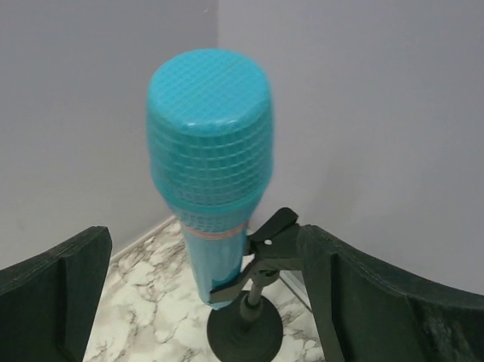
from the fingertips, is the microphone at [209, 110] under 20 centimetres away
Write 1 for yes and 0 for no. 1
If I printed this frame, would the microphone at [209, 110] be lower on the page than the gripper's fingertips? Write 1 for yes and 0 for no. 0
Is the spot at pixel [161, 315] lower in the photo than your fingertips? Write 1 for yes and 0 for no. 1
